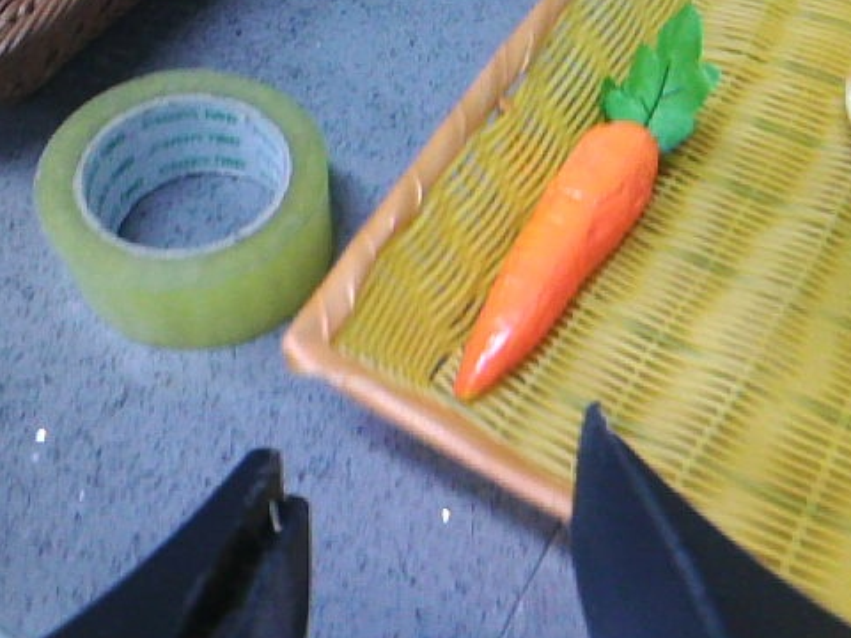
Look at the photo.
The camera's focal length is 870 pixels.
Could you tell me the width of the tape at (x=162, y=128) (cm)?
roughly 10.7 cm
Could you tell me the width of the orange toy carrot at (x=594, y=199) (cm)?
roughly 3.7 cm
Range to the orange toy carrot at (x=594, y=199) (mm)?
roughly 343 mm
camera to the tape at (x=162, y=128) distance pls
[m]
roughly 0.370 m
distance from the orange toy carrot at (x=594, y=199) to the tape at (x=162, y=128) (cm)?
roughly 18.2 cm
